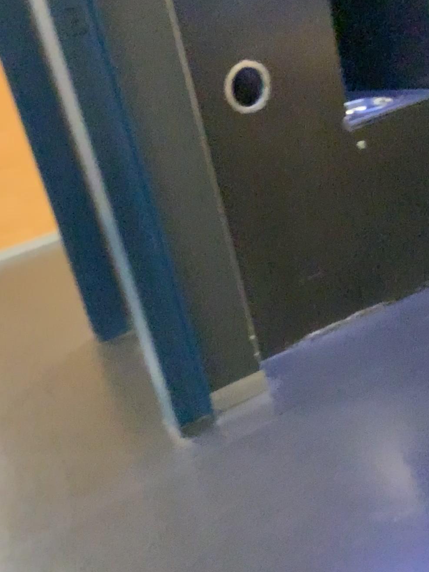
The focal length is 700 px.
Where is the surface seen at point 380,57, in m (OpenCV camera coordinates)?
(0.78, -1.07, 3.26)

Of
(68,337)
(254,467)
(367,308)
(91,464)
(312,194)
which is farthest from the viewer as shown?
(68,337)

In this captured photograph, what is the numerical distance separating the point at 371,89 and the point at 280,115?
0.74 metres

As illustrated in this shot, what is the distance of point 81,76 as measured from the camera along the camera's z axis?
2.16 metres

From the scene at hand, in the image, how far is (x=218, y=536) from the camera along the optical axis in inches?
80.8

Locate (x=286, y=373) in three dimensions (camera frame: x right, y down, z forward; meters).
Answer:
(0.29, 0.35, 2.80)

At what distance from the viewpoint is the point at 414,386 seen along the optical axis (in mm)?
2510

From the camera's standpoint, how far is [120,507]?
2.29 metres

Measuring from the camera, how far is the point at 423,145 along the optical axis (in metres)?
3.07

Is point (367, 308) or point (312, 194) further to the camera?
point (367, 308)

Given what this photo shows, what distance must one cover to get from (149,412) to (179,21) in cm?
150

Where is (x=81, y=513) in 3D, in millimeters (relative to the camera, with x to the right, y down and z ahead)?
(-436, 745, 2302)

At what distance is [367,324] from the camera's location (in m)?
3.01

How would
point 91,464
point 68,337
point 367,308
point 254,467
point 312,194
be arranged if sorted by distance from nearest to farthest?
1. point 254,467
2. point 91,464
3. point 312,194
4. point 367,308
5. point 68,337

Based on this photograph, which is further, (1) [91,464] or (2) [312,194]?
(2) [312,194]

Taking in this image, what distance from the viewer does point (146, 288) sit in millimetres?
2444

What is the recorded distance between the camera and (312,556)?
1.89 meters

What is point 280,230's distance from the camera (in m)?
2.86

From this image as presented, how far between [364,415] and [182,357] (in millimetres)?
669

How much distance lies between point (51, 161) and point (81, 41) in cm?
121

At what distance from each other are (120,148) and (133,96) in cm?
17

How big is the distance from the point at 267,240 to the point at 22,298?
225 centimetres
